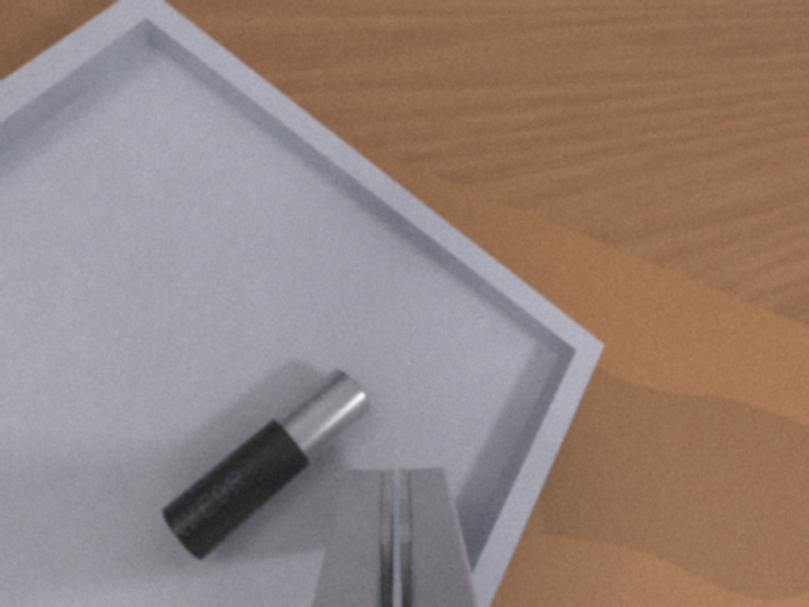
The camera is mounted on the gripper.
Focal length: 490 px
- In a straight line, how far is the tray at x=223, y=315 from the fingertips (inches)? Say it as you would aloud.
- three inches
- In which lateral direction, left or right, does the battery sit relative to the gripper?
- left
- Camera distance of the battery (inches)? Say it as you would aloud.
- four inches
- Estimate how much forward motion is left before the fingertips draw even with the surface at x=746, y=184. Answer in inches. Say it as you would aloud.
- four inches
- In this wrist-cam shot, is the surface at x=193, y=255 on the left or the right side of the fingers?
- left
